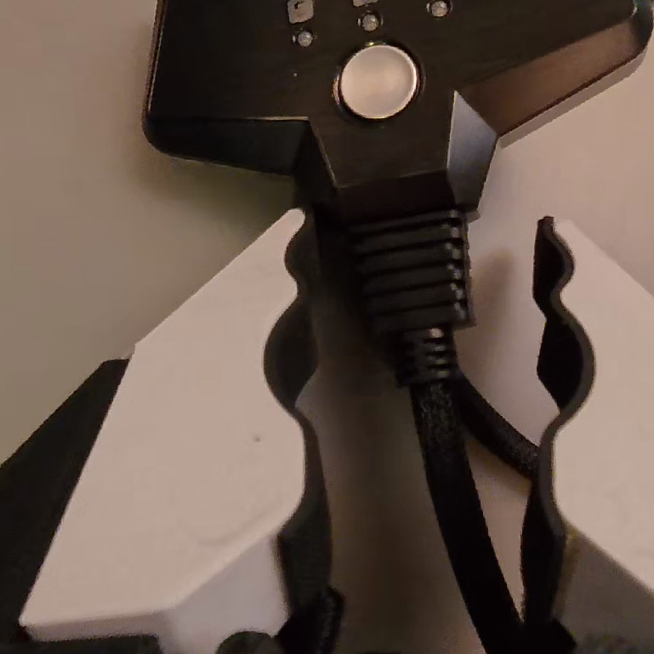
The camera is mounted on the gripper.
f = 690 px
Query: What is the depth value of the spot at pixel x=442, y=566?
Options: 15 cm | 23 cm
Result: 15 cm
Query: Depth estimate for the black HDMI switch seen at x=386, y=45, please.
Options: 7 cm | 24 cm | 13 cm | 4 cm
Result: 13 cm
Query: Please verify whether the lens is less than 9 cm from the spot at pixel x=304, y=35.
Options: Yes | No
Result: No
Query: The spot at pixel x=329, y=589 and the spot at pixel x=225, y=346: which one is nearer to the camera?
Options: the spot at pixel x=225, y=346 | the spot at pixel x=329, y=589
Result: the spot at pixel x=225, y=346
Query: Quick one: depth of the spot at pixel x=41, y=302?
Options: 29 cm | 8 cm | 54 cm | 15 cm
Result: 15 cm
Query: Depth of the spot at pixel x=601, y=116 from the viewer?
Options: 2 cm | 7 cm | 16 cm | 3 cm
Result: 16 cm
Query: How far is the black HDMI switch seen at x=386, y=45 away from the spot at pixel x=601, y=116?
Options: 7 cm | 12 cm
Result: 7 cm
